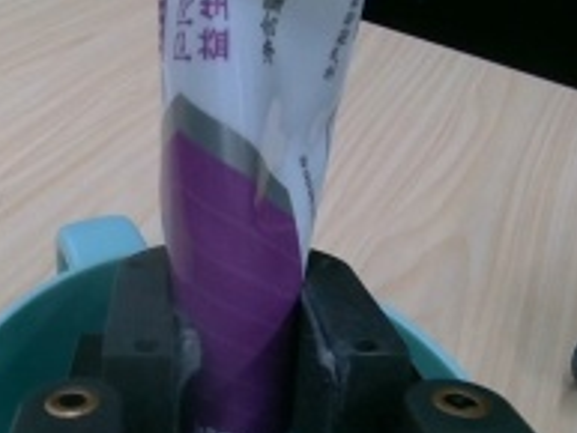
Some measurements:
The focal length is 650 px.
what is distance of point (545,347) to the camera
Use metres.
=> About 0.264 m.
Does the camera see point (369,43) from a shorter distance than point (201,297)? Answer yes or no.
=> No.
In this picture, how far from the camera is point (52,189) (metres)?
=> About 0.278 m.
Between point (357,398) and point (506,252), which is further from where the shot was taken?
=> Point (506,252).
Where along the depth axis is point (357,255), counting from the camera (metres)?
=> About 0.285 m.
